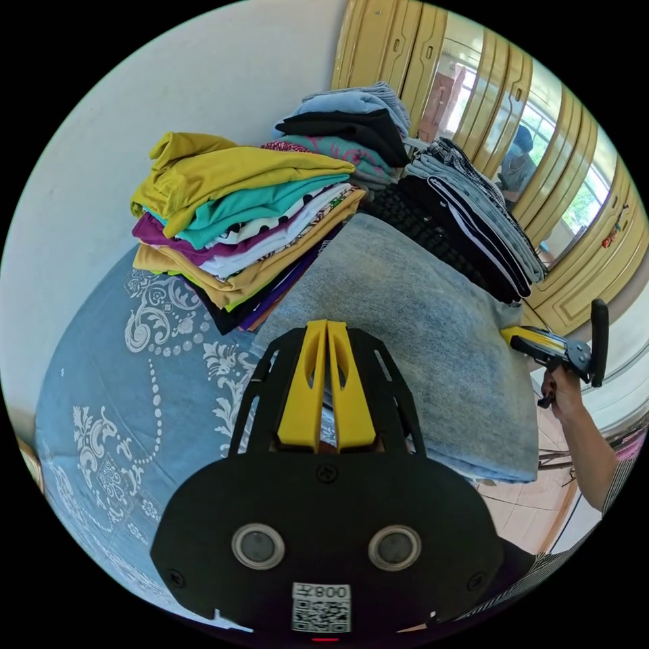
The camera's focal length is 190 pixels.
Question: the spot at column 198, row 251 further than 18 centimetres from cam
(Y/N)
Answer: Y

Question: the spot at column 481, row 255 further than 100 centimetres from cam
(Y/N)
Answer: N

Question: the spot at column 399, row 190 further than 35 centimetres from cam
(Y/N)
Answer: Y

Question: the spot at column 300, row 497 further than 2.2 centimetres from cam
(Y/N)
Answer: Y

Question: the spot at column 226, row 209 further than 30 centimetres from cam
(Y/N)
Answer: N

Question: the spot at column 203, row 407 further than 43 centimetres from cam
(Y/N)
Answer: N

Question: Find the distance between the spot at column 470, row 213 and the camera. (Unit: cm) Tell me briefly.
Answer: The camera is 35.9 centimetres from the spot at column 470, row 213.

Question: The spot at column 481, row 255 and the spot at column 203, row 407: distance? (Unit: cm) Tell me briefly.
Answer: Straight line: 76.1 centimetres.

